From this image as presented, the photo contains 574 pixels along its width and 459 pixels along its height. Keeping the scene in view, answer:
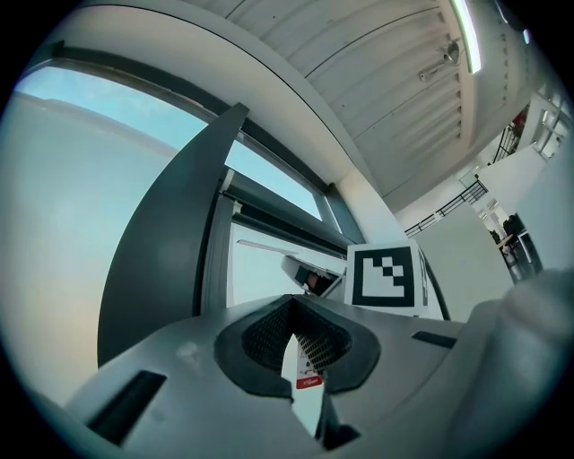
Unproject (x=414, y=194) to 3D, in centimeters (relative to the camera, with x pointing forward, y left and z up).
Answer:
(164.5, -194.3, 55.4)

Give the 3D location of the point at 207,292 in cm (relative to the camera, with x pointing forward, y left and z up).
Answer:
(13.4, 9.5, -7.3)

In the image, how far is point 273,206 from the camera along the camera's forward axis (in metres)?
0.286

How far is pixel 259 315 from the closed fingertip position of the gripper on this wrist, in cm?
4.6

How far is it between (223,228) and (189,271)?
96 millimetres

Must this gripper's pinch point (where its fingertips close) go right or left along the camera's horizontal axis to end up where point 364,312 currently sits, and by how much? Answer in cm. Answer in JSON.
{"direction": "right", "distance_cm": 3.9}

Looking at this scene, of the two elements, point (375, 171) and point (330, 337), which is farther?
point (375, 171)

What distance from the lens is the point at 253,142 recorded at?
28.82 inches

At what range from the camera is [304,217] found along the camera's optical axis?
358mm

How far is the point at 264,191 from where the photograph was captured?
282 millimetres

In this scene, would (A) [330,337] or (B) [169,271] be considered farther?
(B) [169,271]

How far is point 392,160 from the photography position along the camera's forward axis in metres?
1.364

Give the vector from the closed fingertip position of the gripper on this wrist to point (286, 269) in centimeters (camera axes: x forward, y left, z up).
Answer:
(9.7, 1.3, -0.9)

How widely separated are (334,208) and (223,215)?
0.992 meters

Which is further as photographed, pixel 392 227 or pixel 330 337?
pixel 392 227

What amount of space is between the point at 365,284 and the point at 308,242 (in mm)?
268

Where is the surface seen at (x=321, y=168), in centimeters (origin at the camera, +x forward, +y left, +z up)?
(103.5, -25.5, 50.0)

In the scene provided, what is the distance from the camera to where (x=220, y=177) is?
20.7 centimetres

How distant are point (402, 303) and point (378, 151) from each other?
5.779ft

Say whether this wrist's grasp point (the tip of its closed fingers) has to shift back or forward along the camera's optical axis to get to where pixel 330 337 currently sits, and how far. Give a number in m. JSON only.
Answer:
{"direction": "back", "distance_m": 0.046}

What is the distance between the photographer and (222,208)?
0.690 feet

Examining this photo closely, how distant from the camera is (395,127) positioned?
1.027 m

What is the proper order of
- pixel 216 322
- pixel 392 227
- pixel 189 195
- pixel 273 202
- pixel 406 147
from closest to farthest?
pixel 216 322
pixel 189 195
pixel 273 202
pixel 392 227
pixel 406 147

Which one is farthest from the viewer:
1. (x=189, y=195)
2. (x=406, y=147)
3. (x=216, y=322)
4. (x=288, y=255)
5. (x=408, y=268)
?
(x=406, y=147)

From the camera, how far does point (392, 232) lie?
28.92 inches

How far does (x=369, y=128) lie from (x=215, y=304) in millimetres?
1667

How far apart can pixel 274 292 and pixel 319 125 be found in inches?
38.51
